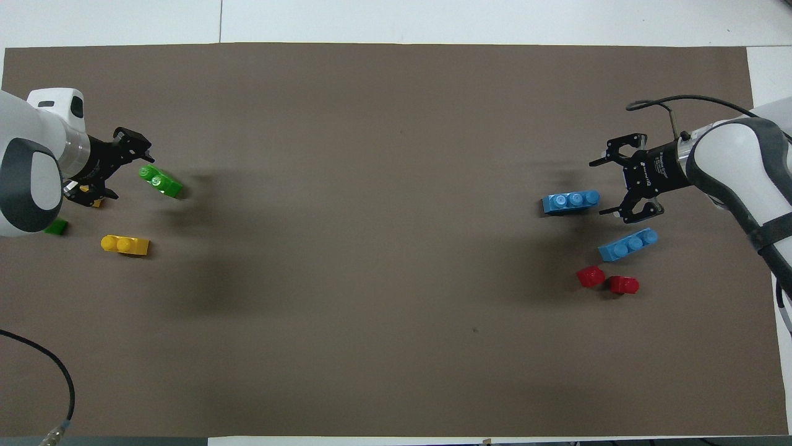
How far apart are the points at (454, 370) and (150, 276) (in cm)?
63.0
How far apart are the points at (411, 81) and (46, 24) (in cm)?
80.1
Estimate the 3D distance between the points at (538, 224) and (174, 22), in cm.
88.2
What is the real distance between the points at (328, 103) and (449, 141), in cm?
26.6
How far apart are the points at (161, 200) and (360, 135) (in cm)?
42.4
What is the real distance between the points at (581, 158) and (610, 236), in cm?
16.9
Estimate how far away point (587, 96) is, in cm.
88.7
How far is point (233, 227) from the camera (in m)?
0.854
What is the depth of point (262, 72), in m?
0.894
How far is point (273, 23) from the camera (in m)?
0.909
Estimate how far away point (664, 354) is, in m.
0.831
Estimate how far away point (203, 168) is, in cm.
87.2
